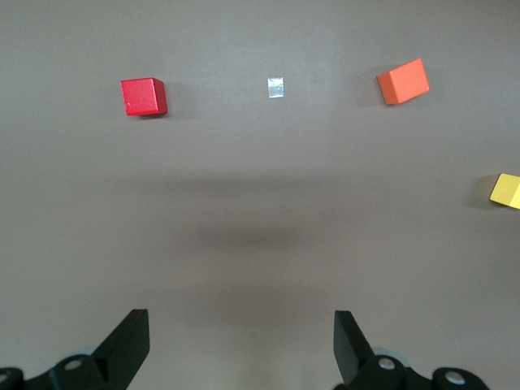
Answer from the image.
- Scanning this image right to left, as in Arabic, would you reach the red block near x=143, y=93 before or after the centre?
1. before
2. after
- 2
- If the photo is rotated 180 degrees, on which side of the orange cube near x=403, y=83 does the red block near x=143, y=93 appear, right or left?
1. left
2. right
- 2
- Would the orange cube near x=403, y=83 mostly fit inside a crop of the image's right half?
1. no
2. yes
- 2
